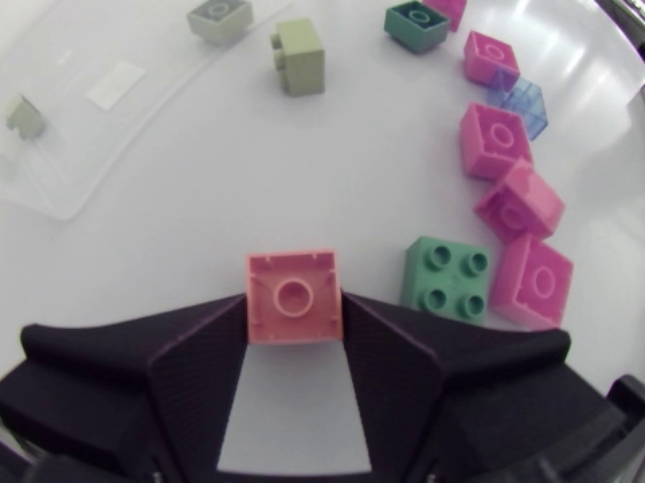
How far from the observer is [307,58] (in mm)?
125

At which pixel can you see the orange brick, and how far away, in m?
(293, 289), 0.102 m

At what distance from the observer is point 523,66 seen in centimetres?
16.6

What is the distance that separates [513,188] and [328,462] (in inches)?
5.26

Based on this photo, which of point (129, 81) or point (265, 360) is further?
point (129, 81)

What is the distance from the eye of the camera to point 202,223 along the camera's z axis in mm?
130

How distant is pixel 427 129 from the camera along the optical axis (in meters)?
0.14

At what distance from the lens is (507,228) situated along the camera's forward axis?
0.406 feet

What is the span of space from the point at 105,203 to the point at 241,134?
0.08 meters

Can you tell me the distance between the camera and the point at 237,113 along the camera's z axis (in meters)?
0.15

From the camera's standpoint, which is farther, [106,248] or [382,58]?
[382,58]

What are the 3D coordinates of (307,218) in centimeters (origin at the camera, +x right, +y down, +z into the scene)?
(-0.7, -1.0, 13.1)

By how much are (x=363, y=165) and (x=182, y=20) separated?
0.19 metres

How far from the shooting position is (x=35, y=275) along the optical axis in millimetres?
119

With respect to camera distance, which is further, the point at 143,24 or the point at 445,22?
the point at 143,24

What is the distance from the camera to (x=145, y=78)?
0.16 metres

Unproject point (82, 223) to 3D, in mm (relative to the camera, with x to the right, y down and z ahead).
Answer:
(-130, -7, 129)

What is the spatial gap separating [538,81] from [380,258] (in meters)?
0.19
